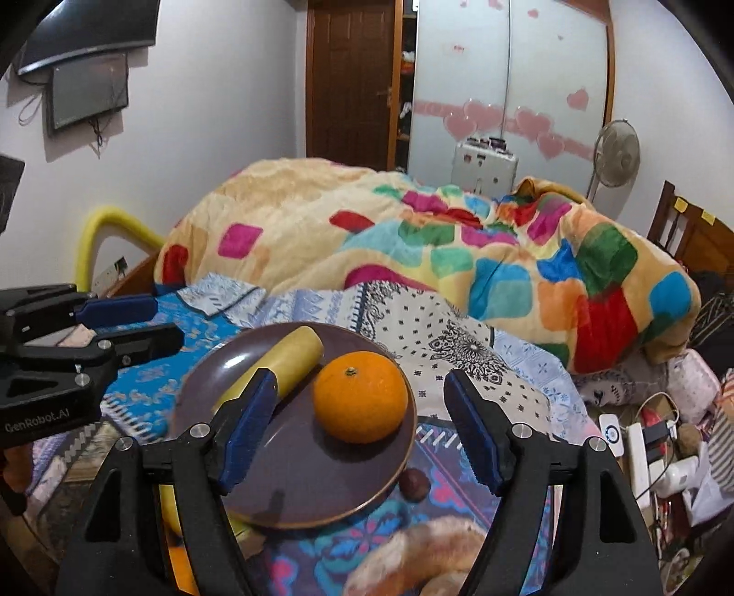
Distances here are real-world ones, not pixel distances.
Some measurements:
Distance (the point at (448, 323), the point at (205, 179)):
67.0 inches
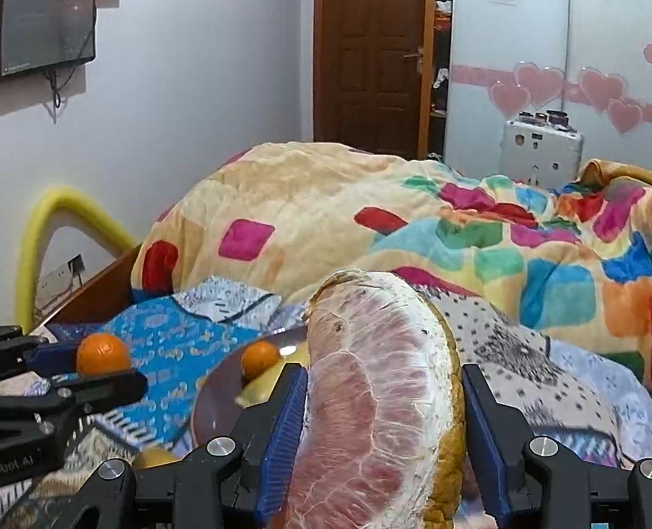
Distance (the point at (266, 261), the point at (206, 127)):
59.0 inches
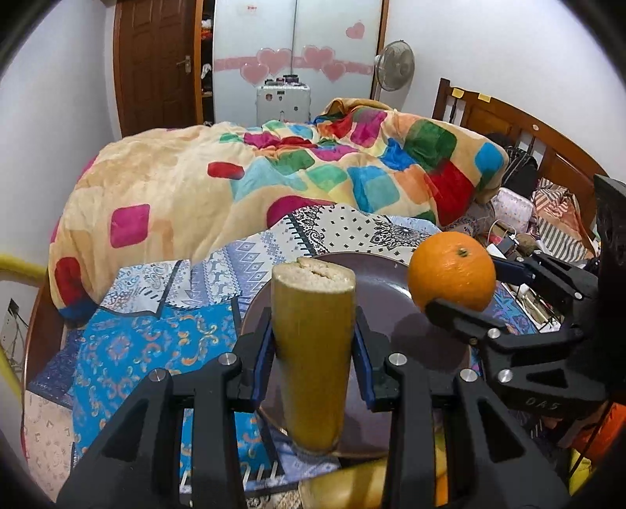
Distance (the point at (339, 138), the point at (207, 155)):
21.4 inches
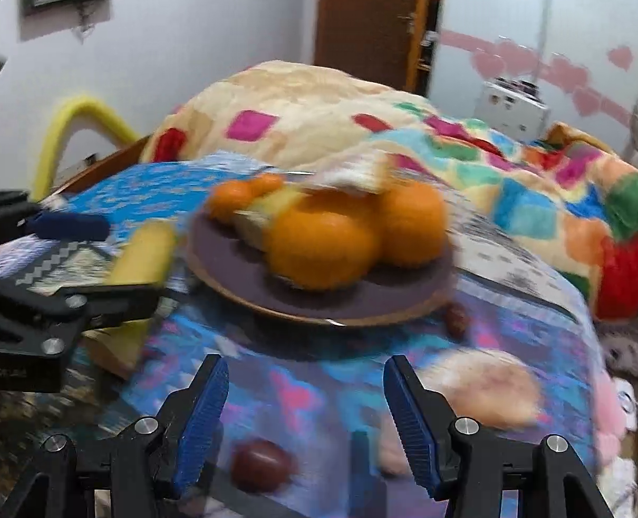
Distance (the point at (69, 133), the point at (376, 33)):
88.1 inches
